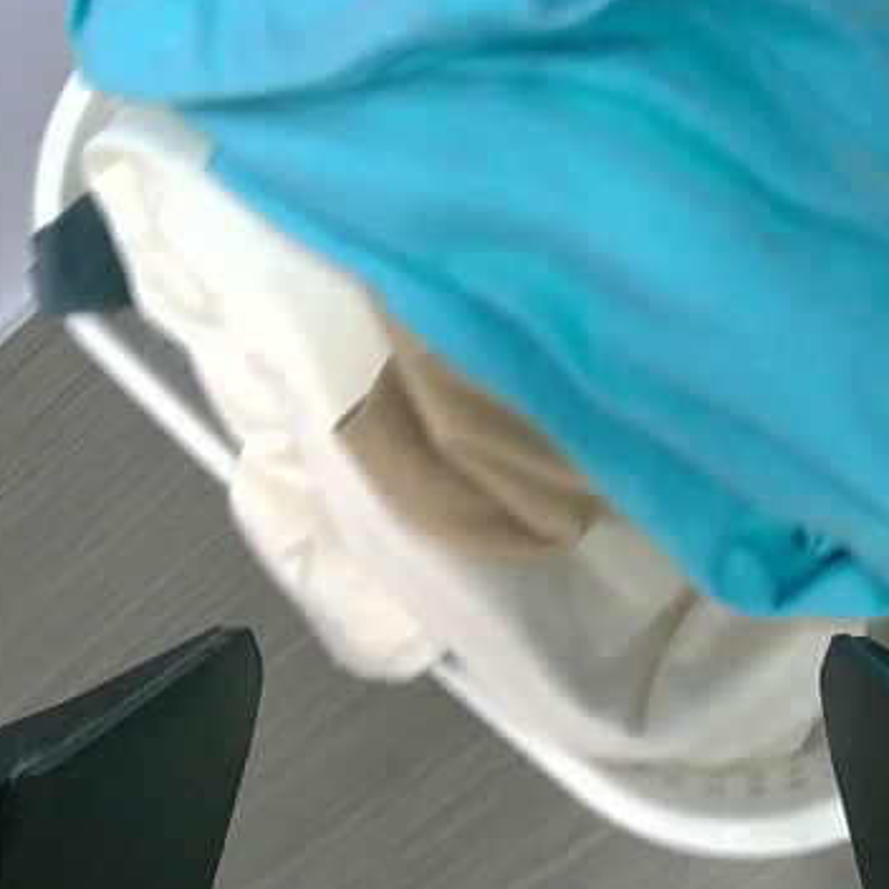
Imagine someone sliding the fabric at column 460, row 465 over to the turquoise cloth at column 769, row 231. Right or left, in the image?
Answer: Right.
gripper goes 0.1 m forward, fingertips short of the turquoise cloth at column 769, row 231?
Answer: No.
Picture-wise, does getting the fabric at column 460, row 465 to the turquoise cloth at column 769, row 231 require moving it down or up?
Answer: Up.
